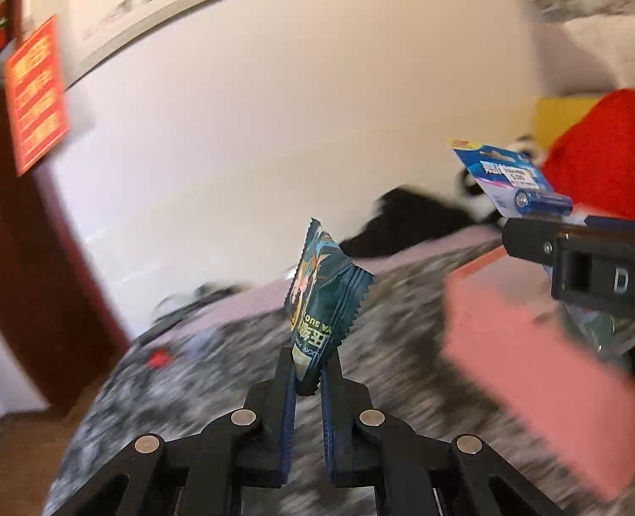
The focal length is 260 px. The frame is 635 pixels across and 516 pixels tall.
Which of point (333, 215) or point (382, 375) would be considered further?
point (333, 215)

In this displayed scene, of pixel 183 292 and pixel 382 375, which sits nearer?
pixel 382 375

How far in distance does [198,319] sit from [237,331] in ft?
0.597

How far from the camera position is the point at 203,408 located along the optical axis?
1.248 ft

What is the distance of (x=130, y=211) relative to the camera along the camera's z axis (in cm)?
80.0

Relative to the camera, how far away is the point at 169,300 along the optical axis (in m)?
0.908

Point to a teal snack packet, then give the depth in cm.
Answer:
(324, 295), 9.9 cm

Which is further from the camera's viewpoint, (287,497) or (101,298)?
(101,298)

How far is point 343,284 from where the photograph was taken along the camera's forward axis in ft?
0.323

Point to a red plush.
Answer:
(598, 156)

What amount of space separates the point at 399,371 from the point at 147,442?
366 mm

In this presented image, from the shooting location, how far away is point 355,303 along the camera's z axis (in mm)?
98

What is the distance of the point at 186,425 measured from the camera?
0.348 meters

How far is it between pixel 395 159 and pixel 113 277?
112.5cm

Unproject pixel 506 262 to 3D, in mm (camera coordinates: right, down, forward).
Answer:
(349, 4, 422)

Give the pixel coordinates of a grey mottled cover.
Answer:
(227, 388)

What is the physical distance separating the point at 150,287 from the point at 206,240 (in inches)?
12.01

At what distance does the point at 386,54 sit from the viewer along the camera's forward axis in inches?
27.34

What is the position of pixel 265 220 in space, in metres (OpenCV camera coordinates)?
(-0.165, -0.117, 0.851)

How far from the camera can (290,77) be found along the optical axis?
0.712 meters
